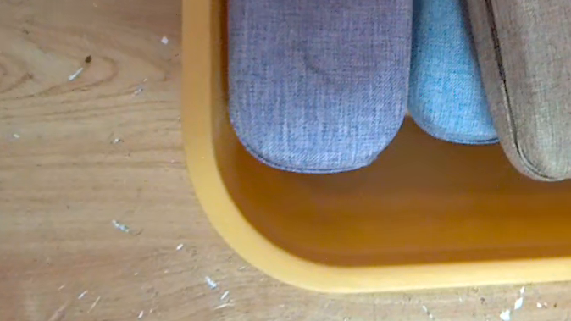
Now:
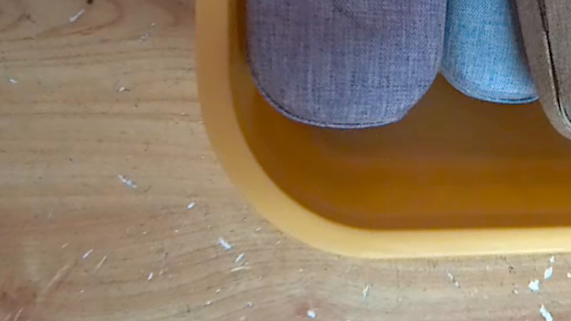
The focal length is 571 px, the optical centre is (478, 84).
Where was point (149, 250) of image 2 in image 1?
[140, 289]
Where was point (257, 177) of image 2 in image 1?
[237, 221]
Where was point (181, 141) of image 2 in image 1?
[171, 187]
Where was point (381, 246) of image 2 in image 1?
[350, 281]
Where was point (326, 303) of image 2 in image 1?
out of view
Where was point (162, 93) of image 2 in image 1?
[153, 143]
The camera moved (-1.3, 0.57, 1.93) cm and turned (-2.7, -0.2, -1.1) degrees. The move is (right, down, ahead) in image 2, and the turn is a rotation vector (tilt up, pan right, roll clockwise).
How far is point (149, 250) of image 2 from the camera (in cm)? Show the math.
In image 1: (140, 289)
Lens distortion: small, but non-square pixels can throw off triangulation
Depth ≈ 20.7 cm
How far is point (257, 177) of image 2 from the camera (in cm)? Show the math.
In image 1: (237, 221)
Lens distortion: small, but non-square pixels can throw off triangulation
Depth ≈ 15.4 cm
